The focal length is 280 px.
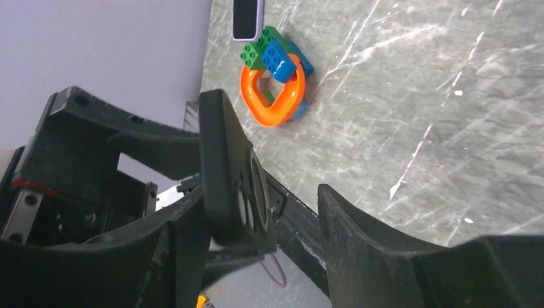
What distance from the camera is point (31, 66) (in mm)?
482

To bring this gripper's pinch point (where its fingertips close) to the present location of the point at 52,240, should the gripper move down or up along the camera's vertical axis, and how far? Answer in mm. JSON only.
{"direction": "down", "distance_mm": 28}

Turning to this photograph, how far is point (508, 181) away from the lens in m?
0.28

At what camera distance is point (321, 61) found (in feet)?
1.37

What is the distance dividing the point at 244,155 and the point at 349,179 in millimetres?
299

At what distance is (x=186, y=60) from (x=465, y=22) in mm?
566

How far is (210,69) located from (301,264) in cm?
45.6

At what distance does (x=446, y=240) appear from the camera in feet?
1.08

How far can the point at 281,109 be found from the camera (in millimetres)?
442

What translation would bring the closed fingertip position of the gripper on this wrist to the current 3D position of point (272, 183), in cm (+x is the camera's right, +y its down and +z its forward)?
(-0.2, 4.0, 38.6)

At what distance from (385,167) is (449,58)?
14.9 centimetres

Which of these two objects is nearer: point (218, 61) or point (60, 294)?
point (60, 294)

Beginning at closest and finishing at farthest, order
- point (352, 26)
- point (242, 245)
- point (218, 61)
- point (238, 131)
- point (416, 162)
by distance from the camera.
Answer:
1. point (242, 245)
2. point (238, 131)
3. point (416, 162)
4. point (352, 26)
5. point (218, 61)

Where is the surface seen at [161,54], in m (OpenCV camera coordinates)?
(-0.257, -0.220, 0.619)

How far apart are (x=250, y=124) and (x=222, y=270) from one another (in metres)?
0.41

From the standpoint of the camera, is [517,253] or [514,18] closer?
[517,253]

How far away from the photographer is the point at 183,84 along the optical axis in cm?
69.1

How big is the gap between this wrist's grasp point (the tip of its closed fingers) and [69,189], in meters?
0.11

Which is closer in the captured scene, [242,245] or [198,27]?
[242,245]

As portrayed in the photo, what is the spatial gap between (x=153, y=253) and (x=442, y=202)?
34.3 cm

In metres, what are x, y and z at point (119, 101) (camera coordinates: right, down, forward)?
(-0.349, -0.115, 0.613)

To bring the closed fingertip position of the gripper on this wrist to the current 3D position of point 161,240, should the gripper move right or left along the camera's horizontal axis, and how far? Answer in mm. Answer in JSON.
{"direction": "left", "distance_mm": 27}

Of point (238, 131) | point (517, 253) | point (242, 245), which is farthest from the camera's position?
point (238, 131)

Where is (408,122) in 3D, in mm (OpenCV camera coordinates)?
(162, -37, 341)

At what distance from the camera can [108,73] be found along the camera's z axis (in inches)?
22.35

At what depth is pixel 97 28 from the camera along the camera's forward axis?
20.34 inches

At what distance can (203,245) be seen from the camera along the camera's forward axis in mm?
121
